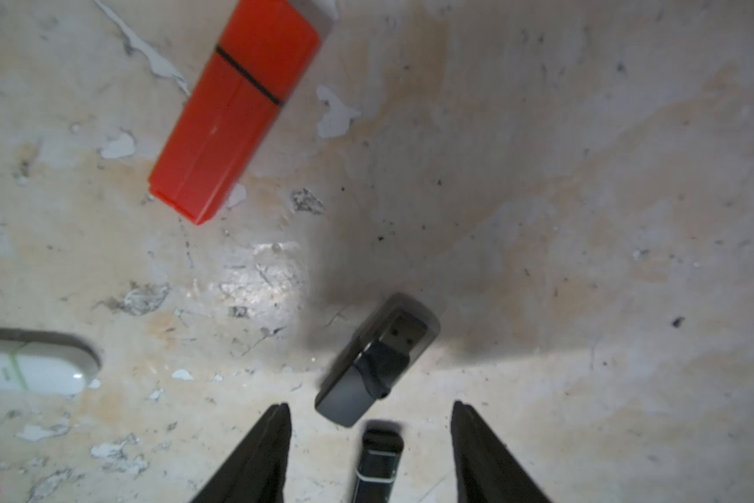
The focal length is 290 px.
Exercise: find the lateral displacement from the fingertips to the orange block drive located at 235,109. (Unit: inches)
1.2 left
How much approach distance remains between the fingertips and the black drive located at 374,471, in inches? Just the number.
0.4
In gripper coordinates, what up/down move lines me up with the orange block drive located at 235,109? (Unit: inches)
3.4 up
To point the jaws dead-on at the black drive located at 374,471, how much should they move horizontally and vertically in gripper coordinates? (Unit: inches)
0.2 right, 1.6 down
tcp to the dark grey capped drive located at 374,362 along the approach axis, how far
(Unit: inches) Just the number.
0.5
